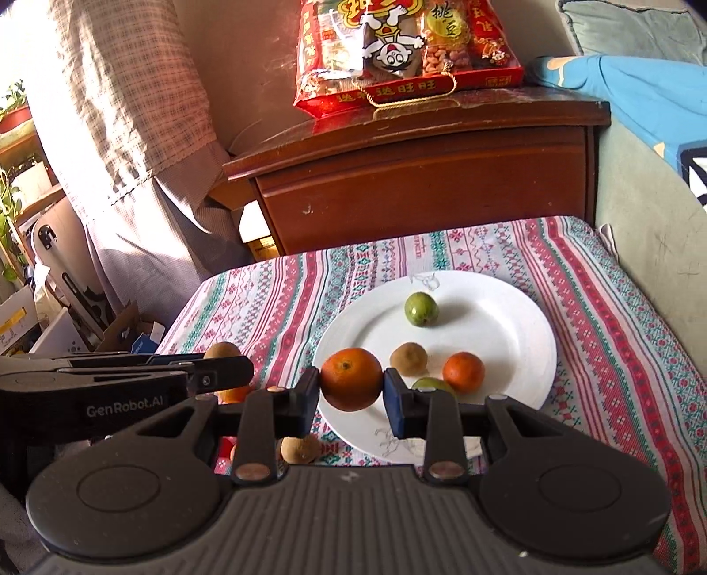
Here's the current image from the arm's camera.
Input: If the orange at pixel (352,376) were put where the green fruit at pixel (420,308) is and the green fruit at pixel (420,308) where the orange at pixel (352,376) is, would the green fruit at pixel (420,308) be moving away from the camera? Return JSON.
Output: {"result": "no"}
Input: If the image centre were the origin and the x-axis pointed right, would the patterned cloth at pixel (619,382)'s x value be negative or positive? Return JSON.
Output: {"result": "positive"}
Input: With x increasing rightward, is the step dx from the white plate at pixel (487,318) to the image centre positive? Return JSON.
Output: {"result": "no"}
